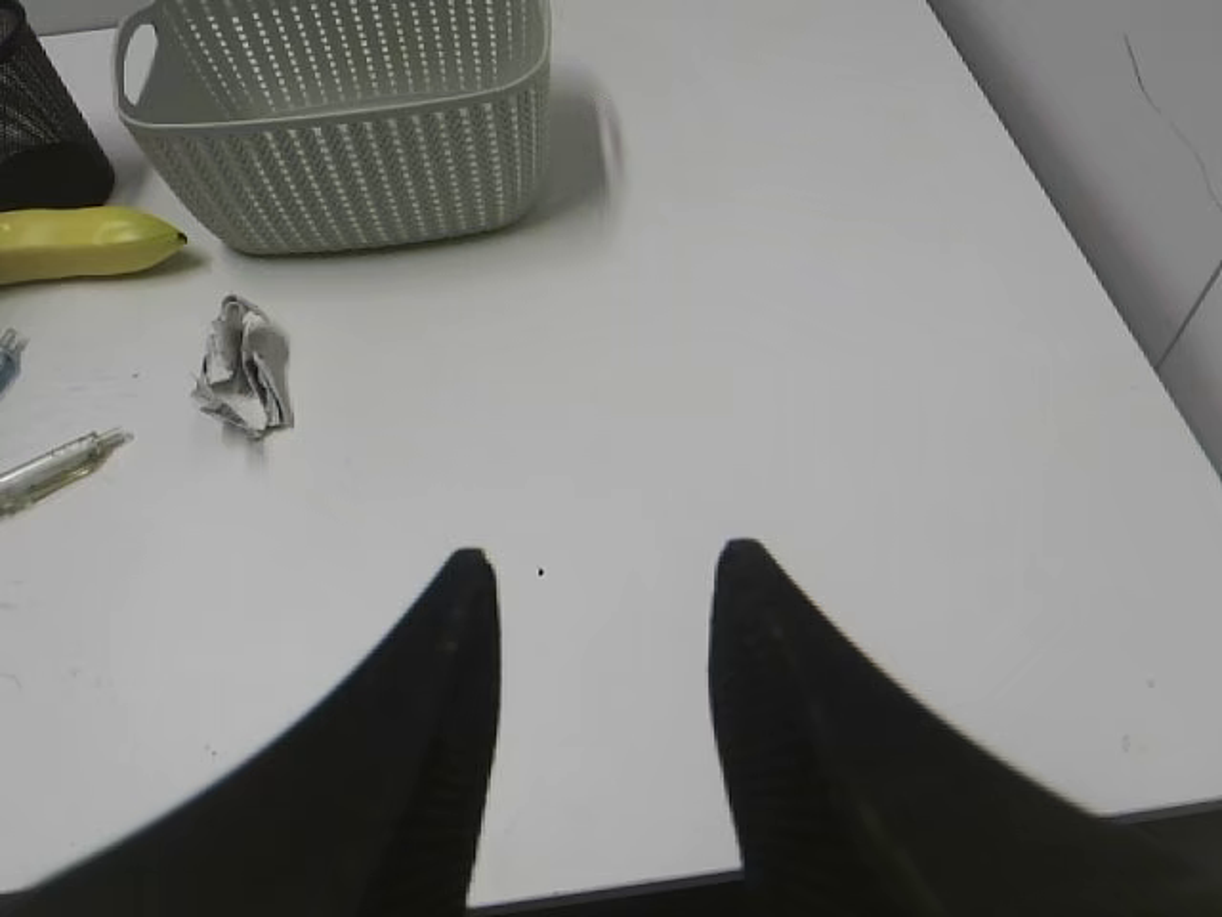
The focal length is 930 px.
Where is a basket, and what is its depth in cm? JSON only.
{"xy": [342, 132], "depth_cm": 42.2}
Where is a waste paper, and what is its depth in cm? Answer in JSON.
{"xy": [245, 362], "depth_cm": 43.1}
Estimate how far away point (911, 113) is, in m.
0.530
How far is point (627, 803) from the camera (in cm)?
31.8
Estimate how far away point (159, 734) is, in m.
0.343
